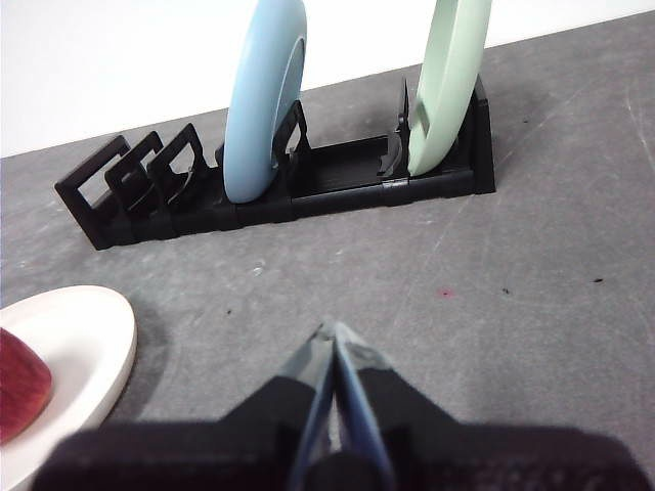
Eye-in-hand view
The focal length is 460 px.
What is the depth value of the spot at (320, 299)? Roughly is fine. Tell me briefly.
=> Depth: 33 cm.
Is the spot at (369, 222) more in the foreground than the spot at (287, 320)?
=> No.
Does the spot at (146, 304) sit beyond the 60 cm mark from the camera?
=> No.
